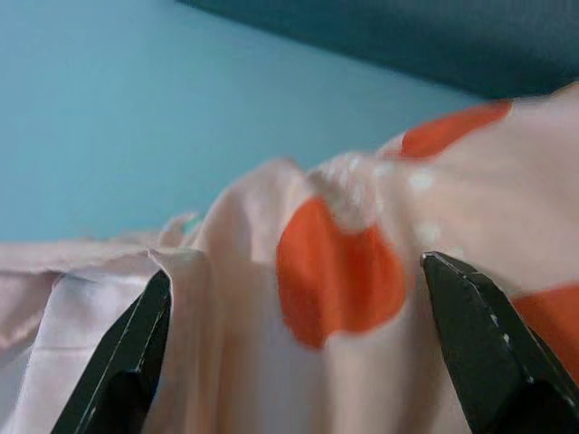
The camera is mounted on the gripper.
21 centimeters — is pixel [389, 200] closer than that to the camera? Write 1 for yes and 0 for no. 1
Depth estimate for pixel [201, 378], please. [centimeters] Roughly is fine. Along the camera's viewing axis, pixel [201, 378] is 9 centimeters out.
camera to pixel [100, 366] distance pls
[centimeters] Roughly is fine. Pixel [100, 366] sits 7 centimeters from the camera.
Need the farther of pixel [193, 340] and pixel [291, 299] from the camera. Of pixel [193, 340] and pixel [291, 299], the one sitting further away is pixel [291, 299].
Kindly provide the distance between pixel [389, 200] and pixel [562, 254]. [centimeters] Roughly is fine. Straight-line distance, pixel [389, 200] to pixel [562, 254]: 6 centimeters.
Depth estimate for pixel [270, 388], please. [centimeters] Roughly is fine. Relative to the camera, pixel [270, 388] sits at a depth of 10 centimeters.
